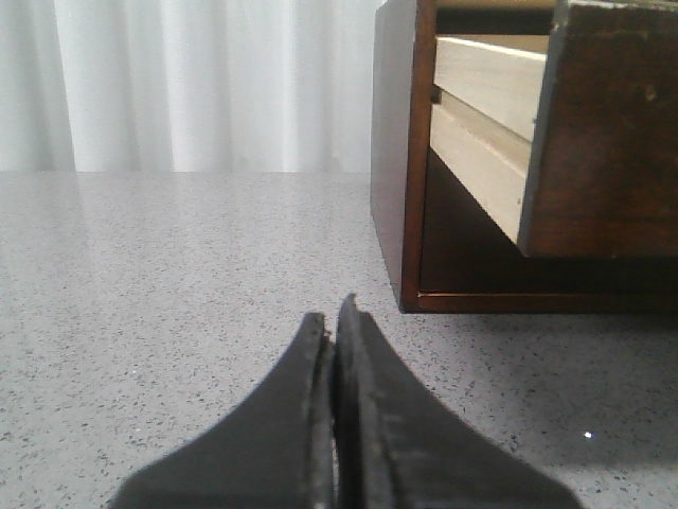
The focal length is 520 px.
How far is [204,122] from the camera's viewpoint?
735 mm

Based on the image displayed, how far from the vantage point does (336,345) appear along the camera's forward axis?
123 mm

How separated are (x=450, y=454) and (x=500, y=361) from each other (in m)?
0.254

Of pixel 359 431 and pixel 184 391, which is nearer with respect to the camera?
pixel 359 431

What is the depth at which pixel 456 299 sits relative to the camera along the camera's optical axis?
346 millimetres

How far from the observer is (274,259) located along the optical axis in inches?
17.42

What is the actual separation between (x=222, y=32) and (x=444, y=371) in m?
0.570

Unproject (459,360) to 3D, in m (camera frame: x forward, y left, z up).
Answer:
(0.300, -0.069, -0.074)

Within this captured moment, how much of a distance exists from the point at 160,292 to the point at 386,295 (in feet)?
0.542

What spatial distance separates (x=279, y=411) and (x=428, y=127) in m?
0.260

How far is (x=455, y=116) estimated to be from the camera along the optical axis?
270mm

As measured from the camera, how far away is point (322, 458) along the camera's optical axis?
71 mm

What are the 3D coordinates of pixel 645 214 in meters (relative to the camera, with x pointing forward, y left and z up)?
(0.162, -0.095, 0.005)

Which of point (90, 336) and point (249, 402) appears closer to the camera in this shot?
point (249, 402)

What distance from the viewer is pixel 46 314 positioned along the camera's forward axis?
351 millimetres

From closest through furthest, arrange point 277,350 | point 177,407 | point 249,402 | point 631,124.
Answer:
point 249,402, point 631,124, point 177,407, point 277,350

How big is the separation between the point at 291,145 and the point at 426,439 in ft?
2.324

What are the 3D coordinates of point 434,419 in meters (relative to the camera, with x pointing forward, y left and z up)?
(0.072, -0.013, -0.026)

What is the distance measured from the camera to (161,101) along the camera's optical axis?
28.41 inches

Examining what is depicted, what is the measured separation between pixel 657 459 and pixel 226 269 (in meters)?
0.308

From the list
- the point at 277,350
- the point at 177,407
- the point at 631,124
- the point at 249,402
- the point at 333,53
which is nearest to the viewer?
the point at 249,402

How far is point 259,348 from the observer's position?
31.0 cm

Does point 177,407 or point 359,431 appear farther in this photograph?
point 177,407
